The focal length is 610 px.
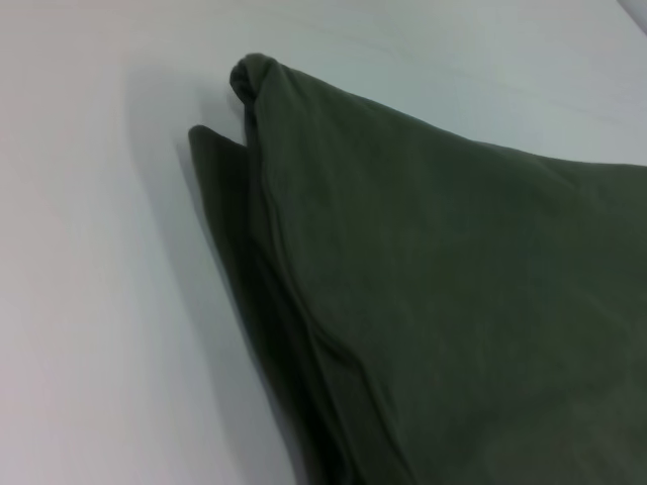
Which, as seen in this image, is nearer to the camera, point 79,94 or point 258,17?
point 79,94

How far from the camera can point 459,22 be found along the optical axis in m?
0.548

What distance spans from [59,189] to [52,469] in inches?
3.99

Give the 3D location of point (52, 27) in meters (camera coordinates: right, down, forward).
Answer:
(-0.117, -0.097, 0.275)

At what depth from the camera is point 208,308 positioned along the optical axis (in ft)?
0.742

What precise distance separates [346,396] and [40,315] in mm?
105

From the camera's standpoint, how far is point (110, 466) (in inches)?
6.98

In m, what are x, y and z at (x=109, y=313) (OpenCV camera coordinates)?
(-0.069, 0.022, 0.205)

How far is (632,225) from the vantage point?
44.8cm

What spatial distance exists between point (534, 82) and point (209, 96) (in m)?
0.358

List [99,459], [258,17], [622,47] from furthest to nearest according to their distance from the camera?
[622,47] → [258,17] → [99,459]

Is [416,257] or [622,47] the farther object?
[622,47]

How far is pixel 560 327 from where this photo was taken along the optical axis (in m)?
0.322

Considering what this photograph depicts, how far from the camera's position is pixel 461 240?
325 millimetres

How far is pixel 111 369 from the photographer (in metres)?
0.194

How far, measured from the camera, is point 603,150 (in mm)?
537

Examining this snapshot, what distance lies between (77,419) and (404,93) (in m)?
0.304

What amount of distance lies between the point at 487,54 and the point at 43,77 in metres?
0.394

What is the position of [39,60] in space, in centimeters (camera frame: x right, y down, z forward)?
(-11.5, -7.8, 26.0)

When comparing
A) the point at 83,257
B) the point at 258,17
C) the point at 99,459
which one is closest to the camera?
the point at 99,459

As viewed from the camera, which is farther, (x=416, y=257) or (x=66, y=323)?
(x=416, y=257)

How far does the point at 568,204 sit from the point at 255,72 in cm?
23.4

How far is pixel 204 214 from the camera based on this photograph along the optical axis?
9.98 inches
